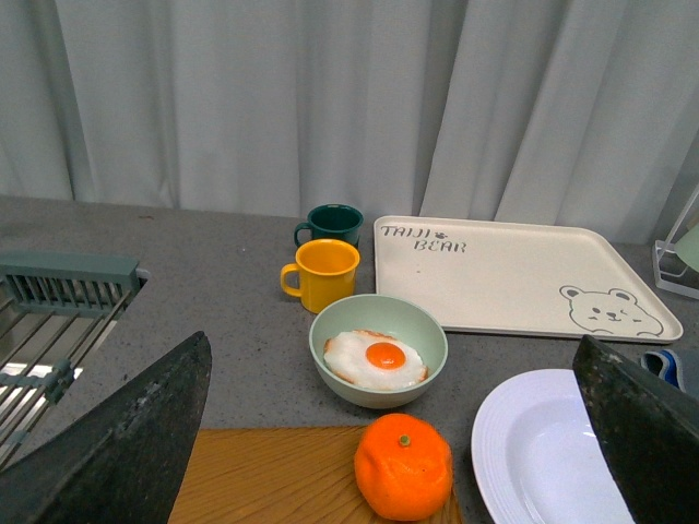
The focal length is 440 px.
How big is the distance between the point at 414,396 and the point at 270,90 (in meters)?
0.47

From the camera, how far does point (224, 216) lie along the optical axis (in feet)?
2.42

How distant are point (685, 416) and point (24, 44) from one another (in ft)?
2.71

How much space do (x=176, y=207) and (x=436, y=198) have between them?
0.45 m

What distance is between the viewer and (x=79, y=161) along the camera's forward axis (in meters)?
0.73

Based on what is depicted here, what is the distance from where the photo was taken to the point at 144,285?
570 millimetres

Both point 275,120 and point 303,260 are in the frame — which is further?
point 275,120

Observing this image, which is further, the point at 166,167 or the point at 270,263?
the point at 166,167

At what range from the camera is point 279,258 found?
0.64 metres

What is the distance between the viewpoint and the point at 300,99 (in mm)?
641

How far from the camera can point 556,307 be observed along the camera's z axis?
569 millimetres

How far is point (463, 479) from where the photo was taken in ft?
1.22

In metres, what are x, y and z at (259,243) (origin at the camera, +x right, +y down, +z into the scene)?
(-0.137, -0.037, 0.668)

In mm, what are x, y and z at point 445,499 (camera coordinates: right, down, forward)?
(68, 163, 306)

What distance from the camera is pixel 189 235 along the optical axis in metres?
0.68

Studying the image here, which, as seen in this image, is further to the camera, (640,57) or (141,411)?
(640,57)

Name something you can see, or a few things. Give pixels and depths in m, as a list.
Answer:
- orange [404,465]: 0.302 m

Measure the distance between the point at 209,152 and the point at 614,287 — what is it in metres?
0.64
